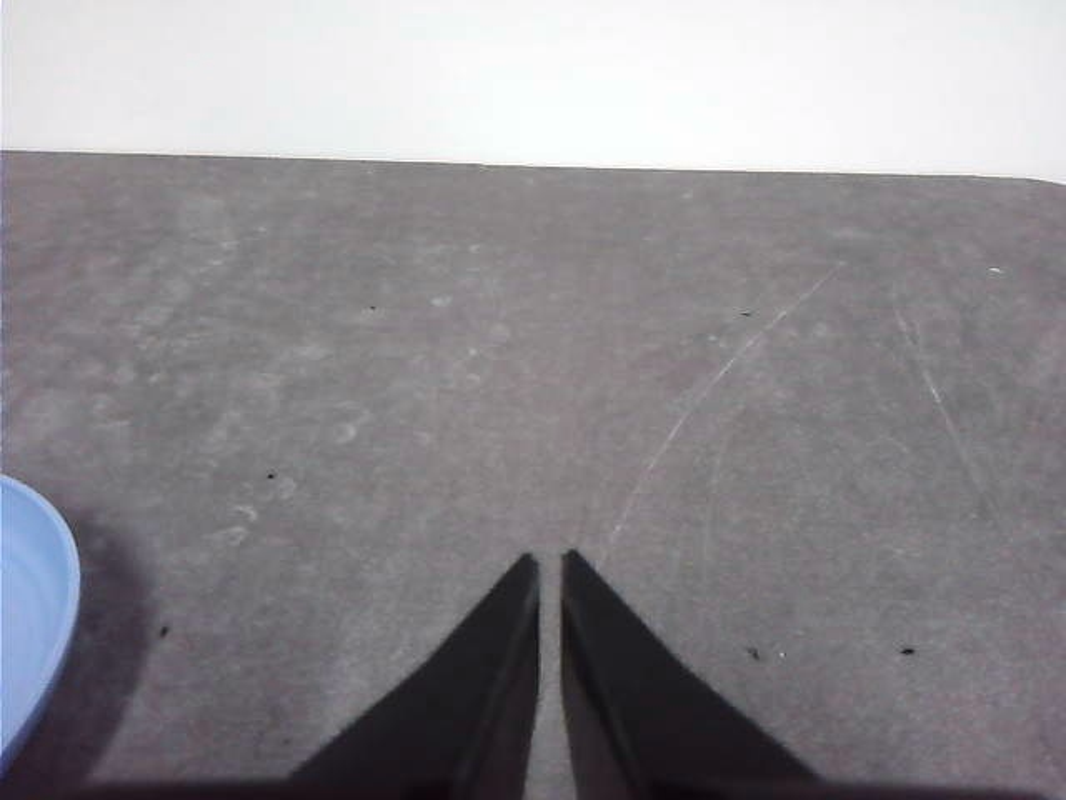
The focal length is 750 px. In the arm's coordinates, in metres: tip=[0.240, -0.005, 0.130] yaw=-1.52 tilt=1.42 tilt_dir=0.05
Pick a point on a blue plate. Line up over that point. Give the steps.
Blue plate: pixel (34, 609)
Spot straight below the gripper: below the picture
Error right in the picture: about -0.169 m
Error up in the picture: about 0.087 m
Picture right, in the arm's axes = (cos(yaw), sin(yaw)) = (cos(-1.52), sin(-1.52)) = (0.051, -0.999)
Picture up, in the arm's axes = (-sin(yaw), cos(yaw)) = (0.999, 0.051)
Move = error right * picture right + error up * picture up = -0.169 * (0.051, -0.999) + 0.087 * (0.999, 0.051) = (0.078, 0.173) m
Target = tip + move = (0.240, -0.005) + (0.078, 0.173) = (0.318, 0.168) m
Length of the move = sqrt(0.078^2 + 0.173^2) = 0.190 m
Lined up to begin with (within 0.02 m)? 0.190 >= 0.02, so no
